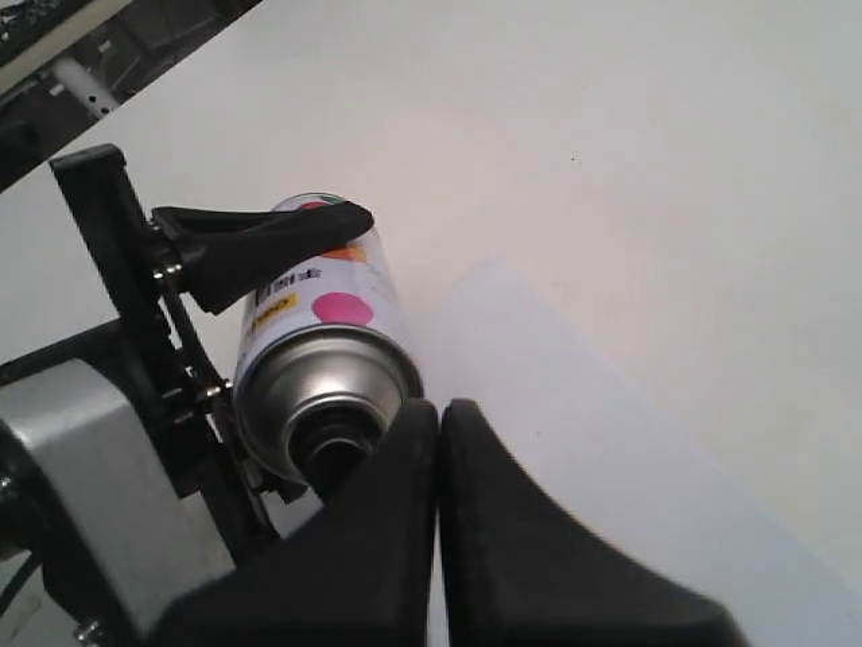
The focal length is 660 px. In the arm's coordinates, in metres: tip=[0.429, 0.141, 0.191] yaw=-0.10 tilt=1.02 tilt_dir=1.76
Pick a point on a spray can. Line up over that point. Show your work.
Spray can: at (325, 378)
Where the gripper would land: (635, 639)
Error right in the picture ≈ -0.055 m
Error up in the picture ≈ 0.053 m
Picture right, in the arm's axes = (cos(yaw), sin(yaw)) = (cos(-0.10), sin(-0.10)) = (0.995, -0.100)
Picture up, in the arm's axes = (-sin(yaw), cos(yaw)) = (0.100, 0.995)
Move = error right * picture right + error up * picture up = -0.055 * (0.995, -0.100) + 0.053 * (0.100, 0.995) = (-0.049, 0.058) m
New position = tip + move = (0.429, 0.141) + (-0.049, 0.058) = (0.380, 0.199) m
Length of the move = sqrt((-0.049)^2 + 0.058^2) = 0.076 m
Already lined up (within 0.02 m)? 0.076 >= 0.02, so no
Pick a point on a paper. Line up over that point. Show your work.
Paper: at (585, 432)
Where the gripper would land: (635, 639)
Error right in the picture ≈ -0.009 m
Error up in the picture ≈ 0.094 m
Picture right, in the arm's axes = (cos(yaw), sin(yaw)) = (cos(-0.10), sin(-0.10)) = (0.995, -0.100)
Picture up, in the arm's axes = (-sin(yaw), cos(yaw)) = (0.100, 0.995)
Move = error right * picture right + error up * picture up = -0.009 * (0.995, -0.100) + 0.094 * (0.100, 0.995) = (0.000, 0.094) m
New position = tip + move = (0.429, 0.141) + (0.000, 0.094) = (0.429, 0.235) m
Length of the move = sqrt(0.000^2 + 0.094^2) = 0.094 m
Already lined up (within 0.02 m)? 0.094 >= 0.02, so no
